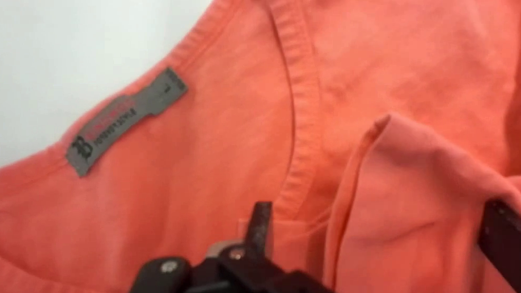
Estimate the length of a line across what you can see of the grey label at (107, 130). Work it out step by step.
Physical size ≈ 6.3 cm
Endpoints: (69, 162), (176, 74)
Apparent size = √((176 − 69)² + (162 − 74)²) = 139 px
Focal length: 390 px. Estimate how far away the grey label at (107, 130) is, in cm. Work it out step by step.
Distance = focal length × physical size / apparent size = 390 × 6.3 / 139 = 17.7 cm
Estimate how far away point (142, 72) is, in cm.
17.5
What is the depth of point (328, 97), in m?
0.173
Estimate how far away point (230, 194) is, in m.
0.180
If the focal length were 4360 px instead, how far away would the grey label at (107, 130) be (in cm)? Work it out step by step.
Distance = focal length × physical size / apparent size = 4360 × 6.3 / 139 = 197.6 cm
